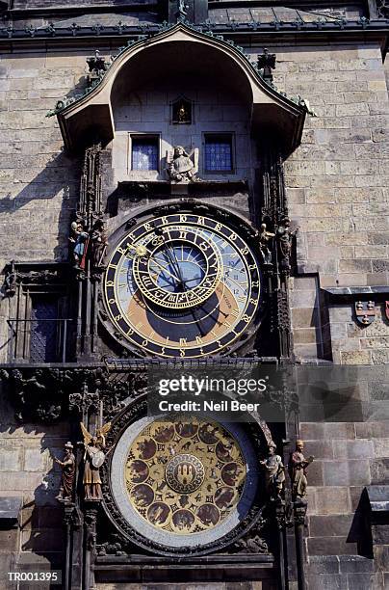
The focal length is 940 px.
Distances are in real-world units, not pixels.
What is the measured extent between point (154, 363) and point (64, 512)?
2.28 meters

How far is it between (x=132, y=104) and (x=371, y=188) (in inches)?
156

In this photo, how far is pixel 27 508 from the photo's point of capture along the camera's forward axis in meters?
12.1

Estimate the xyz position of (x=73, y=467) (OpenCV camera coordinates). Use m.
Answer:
(-1.53, 2.17, 11.92)

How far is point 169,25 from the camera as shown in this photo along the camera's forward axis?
14.5 metres

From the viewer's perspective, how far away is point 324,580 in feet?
38.0

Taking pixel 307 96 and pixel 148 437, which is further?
pixel 307 96

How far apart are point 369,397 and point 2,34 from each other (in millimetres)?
8152

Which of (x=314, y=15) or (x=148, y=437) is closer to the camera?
(x=148, y=437)

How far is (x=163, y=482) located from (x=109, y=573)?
4.37 ft

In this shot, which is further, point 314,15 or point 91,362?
point 314,15

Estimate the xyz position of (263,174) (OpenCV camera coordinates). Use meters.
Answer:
(1.02, -1.80, 14.03)

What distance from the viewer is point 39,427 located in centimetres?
1258

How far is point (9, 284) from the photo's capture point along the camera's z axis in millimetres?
13477

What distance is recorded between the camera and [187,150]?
568 inches

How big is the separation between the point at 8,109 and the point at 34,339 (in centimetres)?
392

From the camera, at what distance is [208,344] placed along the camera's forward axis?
42.6 feet

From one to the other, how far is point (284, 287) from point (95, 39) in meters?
5.32

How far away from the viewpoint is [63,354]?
1294cm

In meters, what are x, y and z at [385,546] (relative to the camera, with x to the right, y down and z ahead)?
(2.36, 3.10, 11.68)

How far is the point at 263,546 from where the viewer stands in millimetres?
11805
